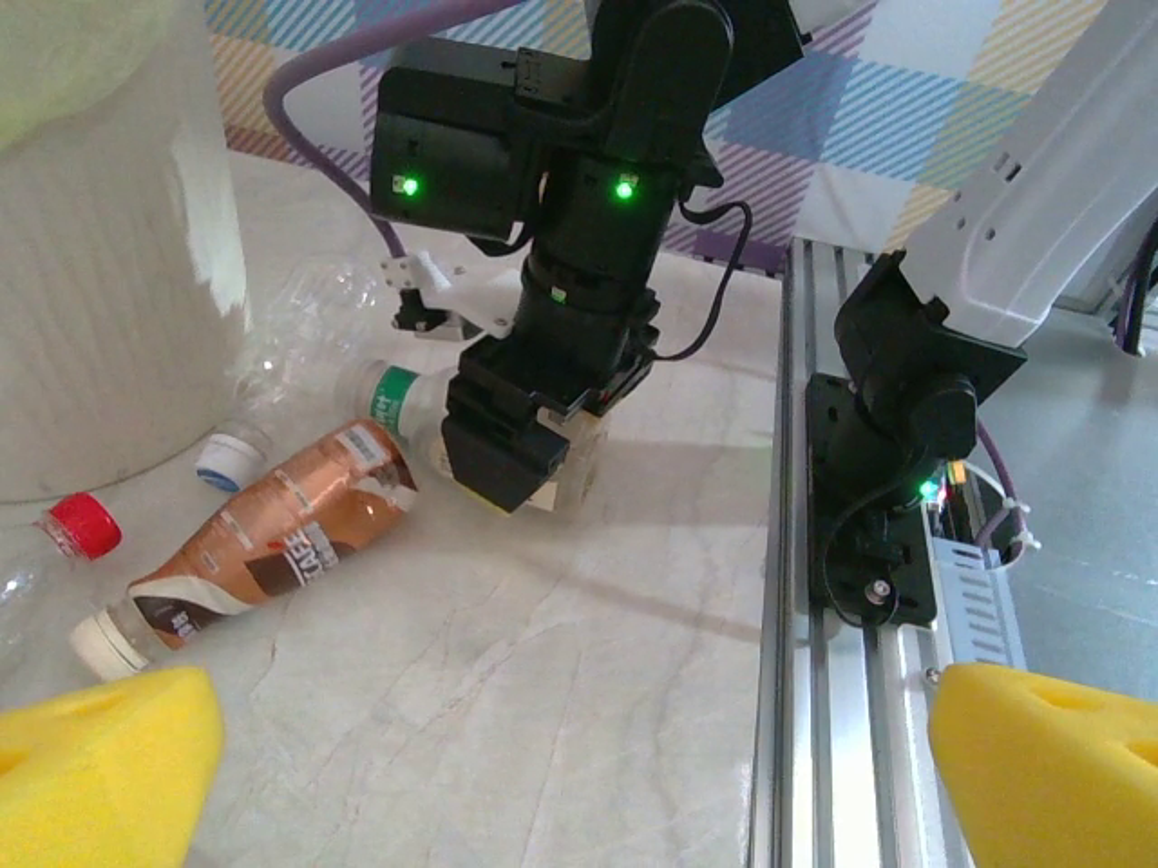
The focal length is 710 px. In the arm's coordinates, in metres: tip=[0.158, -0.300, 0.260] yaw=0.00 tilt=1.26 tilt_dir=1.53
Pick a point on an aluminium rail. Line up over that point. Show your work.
Aluminium rail: pixel (825, 724)
Going straight down, the gripper lands: below the image
Offset right in the image ≈ 0.154 m
Offset up in the image ≈ 0.109 m
Image right, in the arm's axes = (cos(yaw), sin(yaw)) = (cos(0.00), sin(0.00)) = (1.000, 0.000)
Image up, in the arm's axes = (-sin(yaw), cos(yaw)) = (0.000, 1.000)
Move = offset right · image right + offset up · image up = 0.154 · (1.000, 0.000) + 0.109 · (0.000, 1.000) = (0.154, 0.109) m
New position = tip + move = (0.158, -0.300) + (0.154, 0.109) = (0.312, -0.191) m
Length of the move = √(0.154² + 0.109²) = 0.189 m
Already lined up (within 0.02 m)? 0.189 ≥ 0.02, so no
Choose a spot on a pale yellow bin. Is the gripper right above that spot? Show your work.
Pale yellow bin: pixel (109, 272)
Going straight down, the gripper lands: below the image
Offset right in the image ≈ -0.195 m
Offset up in the image ≈ 0.233 m
Image right, in the arm's axes = (cos(yaw), sin(yaw)) = (cos(0.00), sin(0.00)) = (1.000, 0.000)
Image up, in the arm's axes = (-sin(yaw), cos(yaw)) = (0.000, 1.000)
Move = offset right · image right + offset up · image up = -0.195 · (1.000, 0.000) + 0.233 · (0.000, 1.000) = (-0.195, 0.233) m
New position = tip + move = (0.158, -0.300) + (-0.195, 0.233) = (-0.037, -0.067) m
Length of the move = √((-0.195)² + 0.233²) = 0.304 m
Lined up (within 0.02 m)? 0.304 ≥ 0.02, so no
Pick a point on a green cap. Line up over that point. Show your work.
Green cap: pixel (384, 387)
Going straight down, the gripper lands: below the image
Offset right in the image ≈ -0.088 m
Offset up in the image ≈ 0.277 m
Image right, in the arm's axes = (cos(yaw), sin(yaw)) = (cos(0.00), sin(0.00)) = (1.000, 0.000)
Image up, in the arm's axes = (-sin(yaw), cos(yaw)) = (0.000, 1.000)
Move = offset right · image right + offset up · image up = -0.088 · (1.000, 0.000) + 0.277 · (0.000, 1.000) = (-0.088, 0.277) m
New position = tip + move = (0.158, -0.300) + (-0.088, 0.277) = (0.070, -0.023) m
Length of the move = √((-0.088)² + 0.277²) = 0.291 m
Already lined up (within 0.02 m)? 0.291 ≥ 0.02, so no
